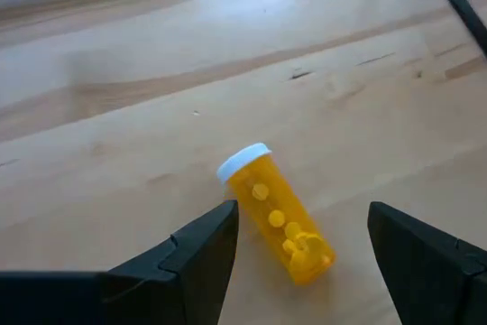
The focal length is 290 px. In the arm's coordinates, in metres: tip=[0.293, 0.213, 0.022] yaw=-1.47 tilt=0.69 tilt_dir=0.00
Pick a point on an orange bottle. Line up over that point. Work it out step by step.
Orange bottle: at (276, 217)
Where the gripper would land: (302, 223)
Gap right in the picture ≈ -0.012 m
Gap up in the picture ≈ 0.002 m
Picture right, in the arm's axes = (cos(yaw), sin(yaw)) = (cos(-1.47), sin(-1.47)) = (0.101, -0.995)
Picture up, in the arm's axes = (-sin(yaw), cos(yaw)) = (0.995, 0.101)
Move = gap right × picture right + gap up × picture up = -0.012 × (0.101, -0.995) + 0.002 × (0.995, 0.101) = (0.001, 0.012) m
Target = tip + move = (0.293, 0.213) + (0.001, 0.012) = (0.294, 0.225) m
Length of the move = √(0.001² + 0.012²) = 0.012 m
Lined up already (within 0.02 m)? 0.012 < 0.02, so yes
